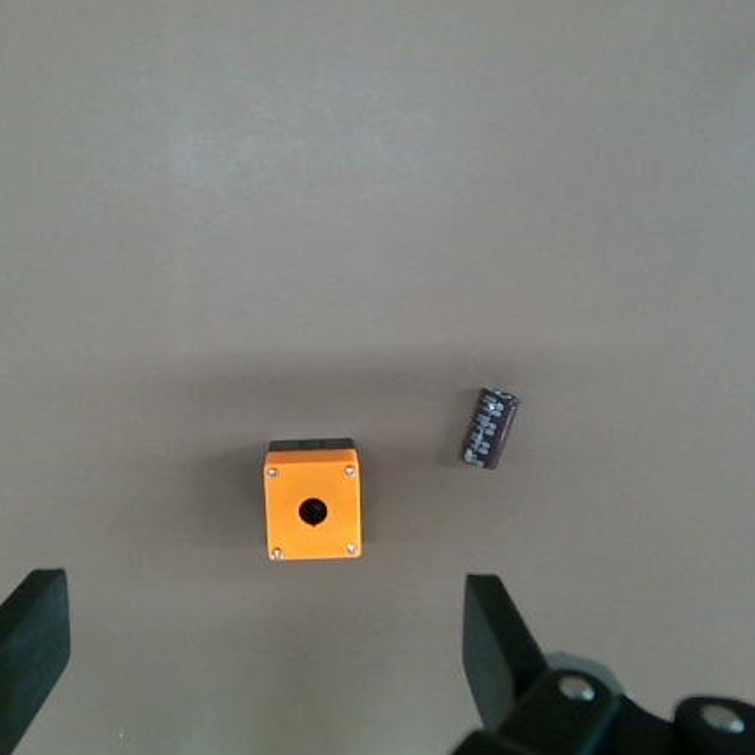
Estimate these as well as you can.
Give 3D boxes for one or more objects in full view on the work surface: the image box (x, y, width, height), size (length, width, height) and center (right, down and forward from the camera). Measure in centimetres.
1. orange box: [264, 439, 98, 122], [8.3, 7.0, 6.2], [-5.2, 9.2, 54.4] cm

